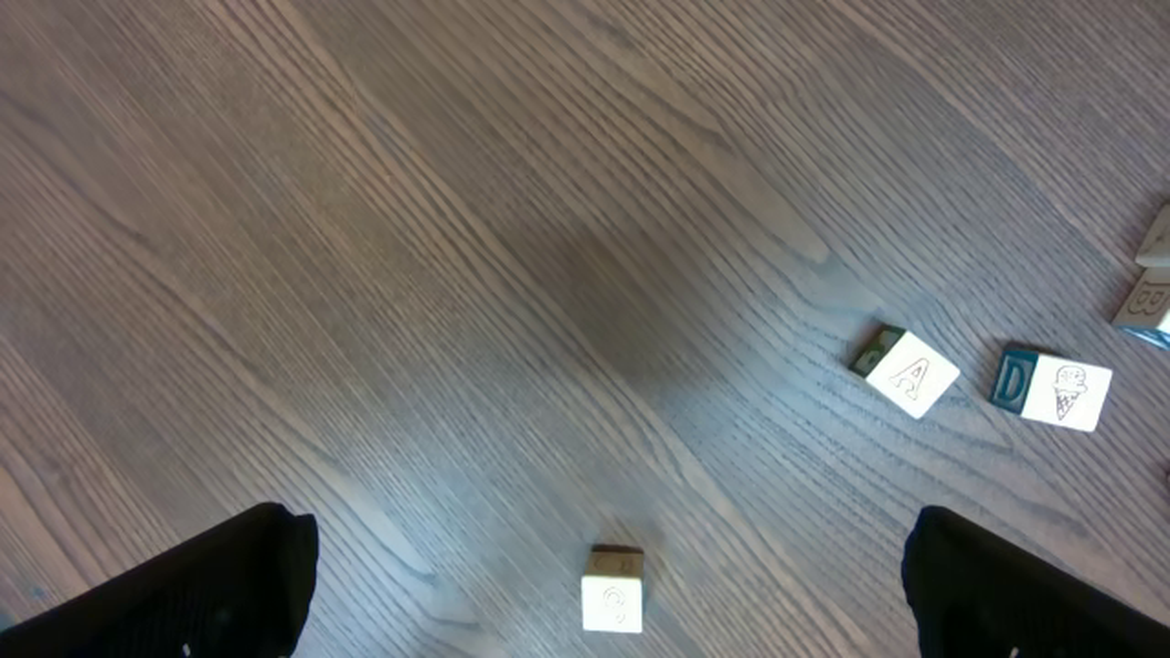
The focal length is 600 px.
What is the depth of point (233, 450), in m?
0.36
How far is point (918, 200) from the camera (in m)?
0.29
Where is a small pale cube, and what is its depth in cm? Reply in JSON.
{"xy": [611, 582], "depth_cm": 30.3}
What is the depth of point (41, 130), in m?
0.36
